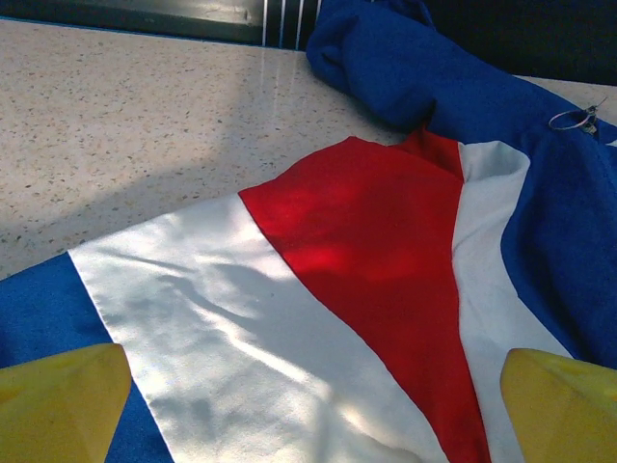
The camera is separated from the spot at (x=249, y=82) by 33.5 centimeters.
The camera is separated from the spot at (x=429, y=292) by 17.4 centimeters.
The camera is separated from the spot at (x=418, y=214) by 20.2 centimeters.
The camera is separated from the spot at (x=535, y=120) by 24.8 centimeters.
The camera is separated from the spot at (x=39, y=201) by 21.4 centimeters.
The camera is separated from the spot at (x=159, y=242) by 18.3 centimeters.
